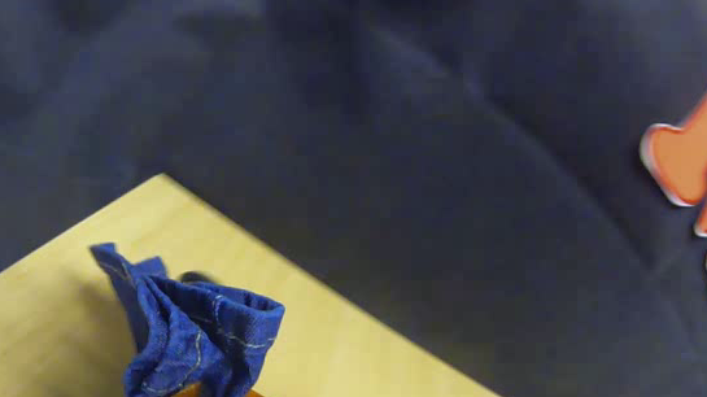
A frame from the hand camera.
which farther the point at (544, 217) or the point at (446, 13):
The point at (544, 217).
closest to lens, the point at (348, 158) or the point at (410, 65):
The point at (410, 65).
distance camera to the point at (16, 47):
33.3cm.
point-to-point distance the point at (410, 65)–the point at (348, 158):
12.6cm.
sensor-to-point at (501, 226) distance:
41.9cm.
depth reading for the point at (287, 88):
40.5cm.
